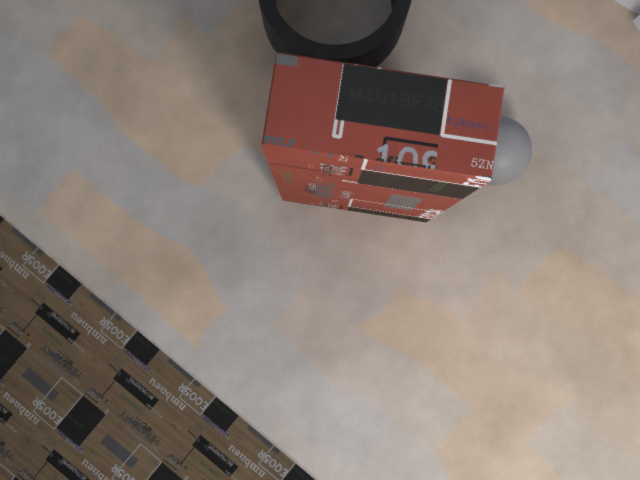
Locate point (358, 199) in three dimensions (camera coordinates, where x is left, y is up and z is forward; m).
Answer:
(-0.021, 0.023, 0.441)

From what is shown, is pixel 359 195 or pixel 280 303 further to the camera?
pixel 280 303

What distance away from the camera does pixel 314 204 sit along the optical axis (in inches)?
19.69

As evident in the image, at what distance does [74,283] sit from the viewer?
51.46 inches

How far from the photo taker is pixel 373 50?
467mm

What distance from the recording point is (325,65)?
318 mm

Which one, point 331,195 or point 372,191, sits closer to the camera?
point 372,191

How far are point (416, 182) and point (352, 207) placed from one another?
137mm

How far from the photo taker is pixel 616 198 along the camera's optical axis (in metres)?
0.508

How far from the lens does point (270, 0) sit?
467 millimetres

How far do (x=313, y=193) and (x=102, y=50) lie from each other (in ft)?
0.596

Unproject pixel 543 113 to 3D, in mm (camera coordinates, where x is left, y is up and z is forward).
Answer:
(-145, 82, 511)

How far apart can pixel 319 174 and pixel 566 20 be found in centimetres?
24.5

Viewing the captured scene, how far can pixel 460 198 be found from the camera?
378 mm

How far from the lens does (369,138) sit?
1.036 ft

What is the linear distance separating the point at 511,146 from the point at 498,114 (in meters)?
0.156

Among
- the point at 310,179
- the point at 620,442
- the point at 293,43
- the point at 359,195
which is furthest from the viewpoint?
the point at 620,442
